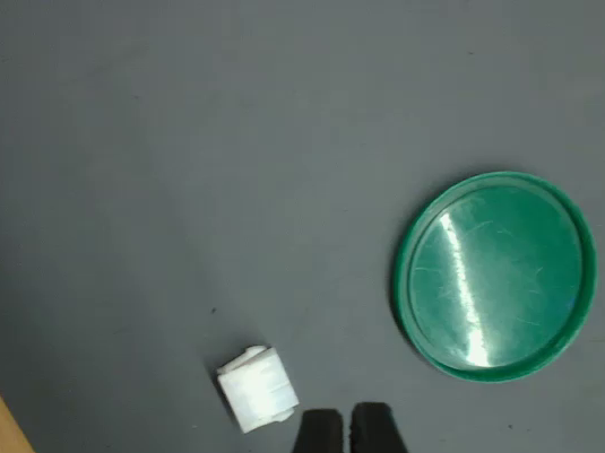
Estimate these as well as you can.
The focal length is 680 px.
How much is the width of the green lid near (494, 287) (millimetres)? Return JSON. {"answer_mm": 85}
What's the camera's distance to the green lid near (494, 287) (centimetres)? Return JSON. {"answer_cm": 28.1}
